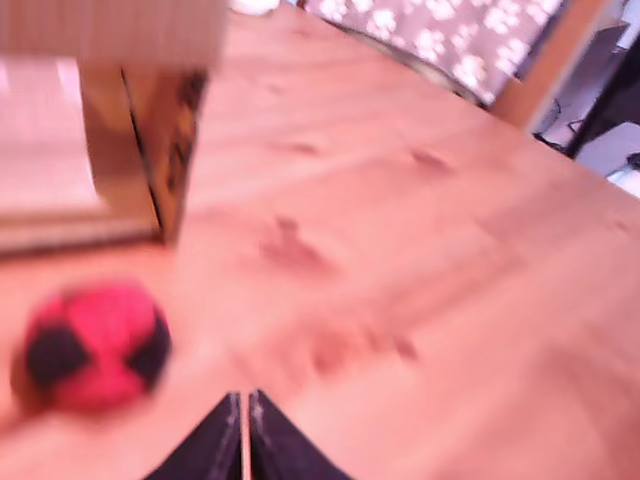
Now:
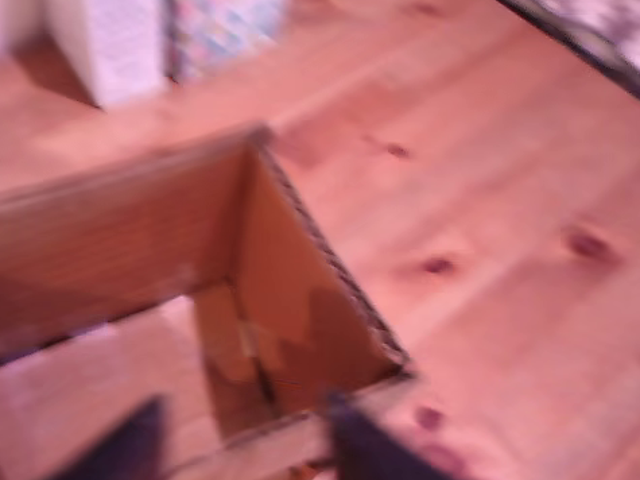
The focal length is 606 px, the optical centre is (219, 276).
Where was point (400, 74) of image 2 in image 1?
[282, 58]
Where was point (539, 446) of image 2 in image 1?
[384, 251]
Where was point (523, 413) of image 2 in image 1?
[371, 232]
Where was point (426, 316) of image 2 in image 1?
[291, 171]
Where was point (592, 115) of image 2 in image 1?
[431, 101]
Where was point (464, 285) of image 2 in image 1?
[325, 161]
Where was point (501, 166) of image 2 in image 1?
[359, 111]
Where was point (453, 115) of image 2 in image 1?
[322, 82]
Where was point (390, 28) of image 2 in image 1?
[275, 37]
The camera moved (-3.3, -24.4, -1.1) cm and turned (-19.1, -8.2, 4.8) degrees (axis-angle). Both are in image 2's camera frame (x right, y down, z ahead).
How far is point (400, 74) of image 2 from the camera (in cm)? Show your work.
Same point in image 1: (282, 58)
Lens distortion: small
Without the rotation = (282, 58) rotated by (19.1, 8.2, -4.8) degrees = (363, -234)
Disparity in y = -234 - 74 = -308 px
Pixels from centre = -234 - 276 = -510 px
Depth = (focal length × move down - pixels from centre × move ahead) / disparity = (606 × (-24.4) - (-510) × (-1.1)) / (-308) = (-14786.4 - 561) / (-308) = -15347.4 / (-308) = 49.8 cm
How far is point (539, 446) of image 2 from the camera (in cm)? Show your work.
Same point in image 1: (384, 251)
Lens distortion: small
Without the rotation = (384, 251) rotated by (19.1, 8.2, -4.8) degrees = (488, 10)
Disparity in y = 10 - 446 = -436 px
Pixels from centre = 10 - 276 = -266 px
Depth = (focal length × move down - pixels from centre × move ahead) / disparity = (606 × (-24.4) - (-266) × (-1.1)) / (-436) = (-14786.4 - 292.6) / (-436) = -15079 / (-436) = 34.6 cm
